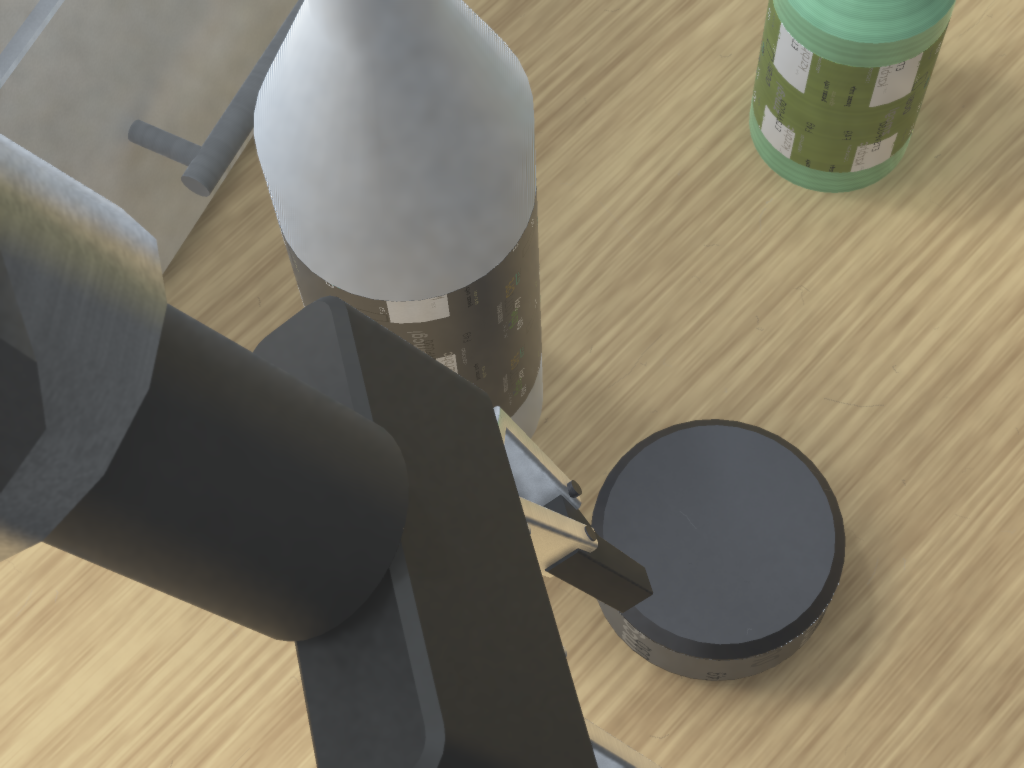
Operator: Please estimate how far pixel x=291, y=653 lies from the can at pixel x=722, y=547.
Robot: About 15.3 cm.
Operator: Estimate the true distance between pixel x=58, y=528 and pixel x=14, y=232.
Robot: It's about 5.9 cm.
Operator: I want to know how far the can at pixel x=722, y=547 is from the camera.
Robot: The camera is 57.2 cm from the can at pixel x=722, y=547.
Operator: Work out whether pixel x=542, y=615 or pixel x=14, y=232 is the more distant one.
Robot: Pixel x=542, y=615, it's more distant.
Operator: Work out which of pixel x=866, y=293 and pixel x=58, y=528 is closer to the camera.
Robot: It looks like pixel x=58, y=528 is nearer.
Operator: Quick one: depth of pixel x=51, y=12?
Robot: Approximately 50.9 cm.
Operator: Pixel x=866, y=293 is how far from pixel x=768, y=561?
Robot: Approximately 13.1 cm.
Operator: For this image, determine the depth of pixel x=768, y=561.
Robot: Its depth is about 56.9 cm.
